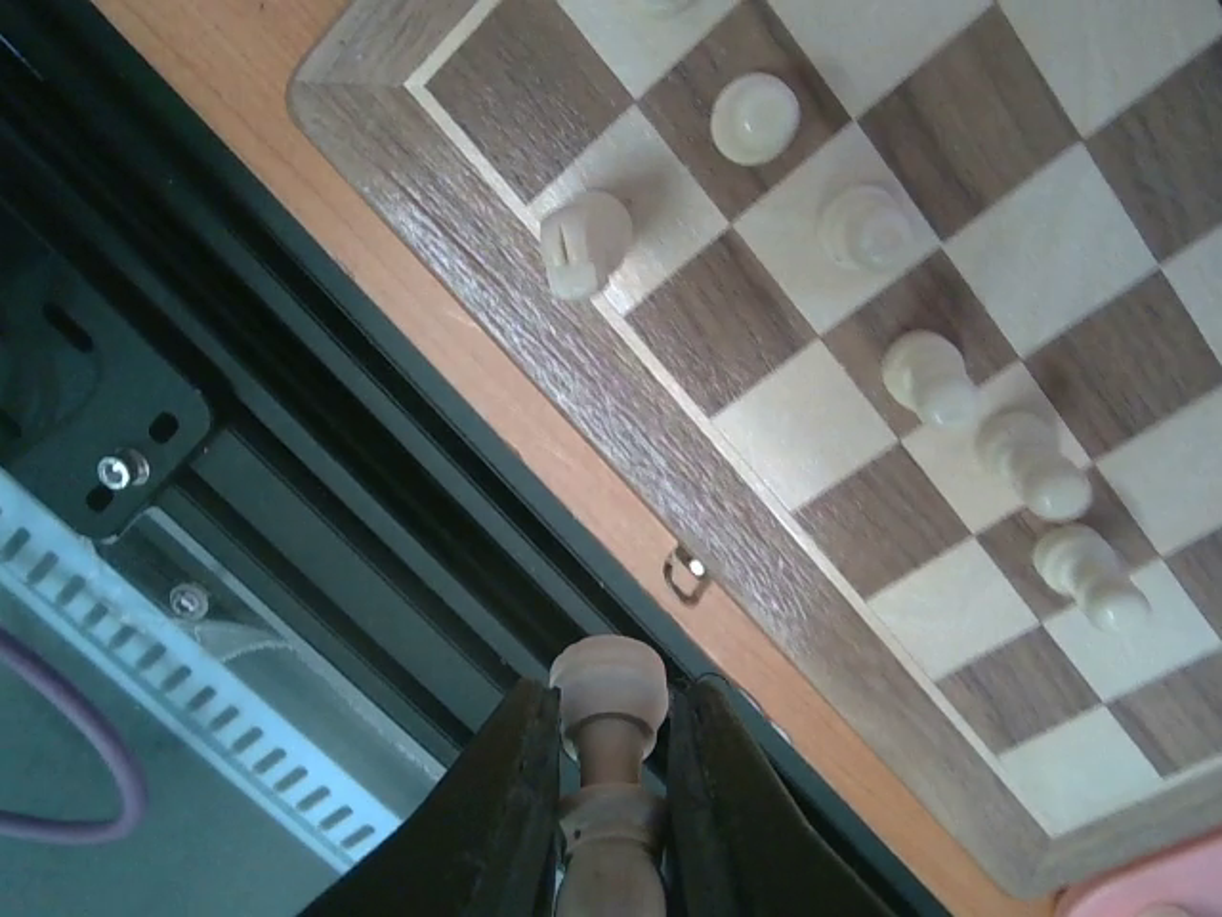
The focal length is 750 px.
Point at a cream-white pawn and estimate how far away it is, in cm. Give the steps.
Position in the image: (1075, 562)
Opposite edges: (1049, 534), (1139, 625)
Span in the image = sqrt((1139 - 1049)**2 + (625 - 534)**2) = 128 px
Real span ~ 2.7 cm
Depth = focal length * real span / span in the image = 750 * 2.7 / 128 = 15.8 cm
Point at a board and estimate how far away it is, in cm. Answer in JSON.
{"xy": [1041, 134], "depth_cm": 14.1}
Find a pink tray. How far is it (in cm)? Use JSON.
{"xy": [1180, 877], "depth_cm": 23.4}
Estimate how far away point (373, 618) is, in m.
0.235
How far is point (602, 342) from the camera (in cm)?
16.6
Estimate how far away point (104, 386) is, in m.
0.205
